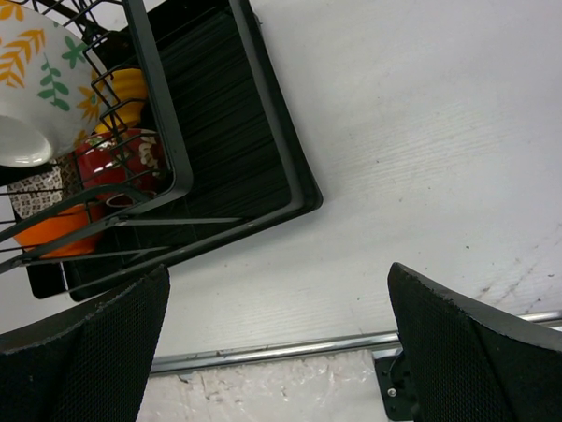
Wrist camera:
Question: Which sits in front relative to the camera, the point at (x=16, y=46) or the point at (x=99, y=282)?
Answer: The point at (x=16, y=46)

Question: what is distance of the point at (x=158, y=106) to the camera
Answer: ~21.0 cm

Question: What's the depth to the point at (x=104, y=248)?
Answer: ~51.5 cm

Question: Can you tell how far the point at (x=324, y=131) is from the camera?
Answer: ~45.7 cm

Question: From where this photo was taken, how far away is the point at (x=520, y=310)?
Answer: ~37.2 cm

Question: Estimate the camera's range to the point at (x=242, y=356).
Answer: ~48.7 cm

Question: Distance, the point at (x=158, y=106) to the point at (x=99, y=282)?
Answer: ~36.8 cm

